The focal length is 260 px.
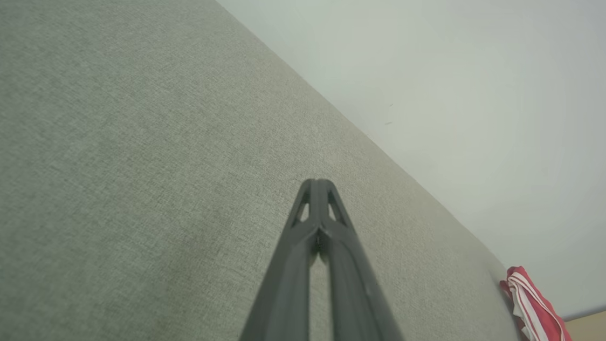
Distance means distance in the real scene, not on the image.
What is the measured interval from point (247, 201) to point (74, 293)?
0.10 m

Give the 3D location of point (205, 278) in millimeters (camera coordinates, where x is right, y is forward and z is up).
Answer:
(-55, 145, -61)

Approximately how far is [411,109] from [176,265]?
0.60 meters

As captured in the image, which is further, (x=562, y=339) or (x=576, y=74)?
(x=576, y=74)

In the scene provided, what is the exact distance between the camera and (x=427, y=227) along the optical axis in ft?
1.23

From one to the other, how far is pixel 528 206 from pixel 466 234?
0.39 m

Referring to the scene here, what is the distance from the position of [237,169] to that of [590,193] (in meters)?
0.96

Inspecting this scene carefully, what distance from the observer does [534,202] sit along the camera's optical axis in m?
0.71

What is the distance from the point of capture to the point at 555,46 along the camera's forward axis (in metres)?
0.49

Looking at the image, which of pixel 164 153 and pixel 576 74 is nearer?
pixel 164 153

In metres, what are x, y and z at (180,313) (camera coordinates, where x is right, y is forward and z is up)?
(-0.063, 0.130, -0.074)

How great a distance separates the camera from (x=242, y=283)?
0.16 metres

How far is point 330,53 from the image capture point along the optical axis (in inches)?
22.06

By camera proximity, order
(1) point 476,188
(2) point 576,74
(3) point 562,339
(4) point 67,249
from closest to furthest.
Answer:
(4) point 67,249, (3) point 562,339, (2) point 576,74, (1) point 476,188

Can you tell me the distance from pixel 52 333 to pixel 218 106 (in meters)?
0.18

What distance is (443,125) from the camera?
620 mm

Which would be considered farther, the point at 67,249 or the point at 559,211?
the point at 559,211

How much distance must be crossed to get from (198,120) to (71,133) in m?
0.08

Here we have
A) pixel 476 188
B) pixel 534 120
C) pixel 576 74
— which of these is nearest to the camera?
pixel 576 74

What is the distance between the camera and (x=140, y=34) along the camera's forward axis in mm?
220

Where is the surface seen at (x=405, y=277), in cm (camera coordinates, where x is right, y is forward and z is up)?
(10.5, 26.0, -10.9)

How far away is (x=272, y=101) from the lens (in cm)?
28.7

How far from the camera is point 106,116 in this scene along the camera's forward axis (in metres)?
0.16
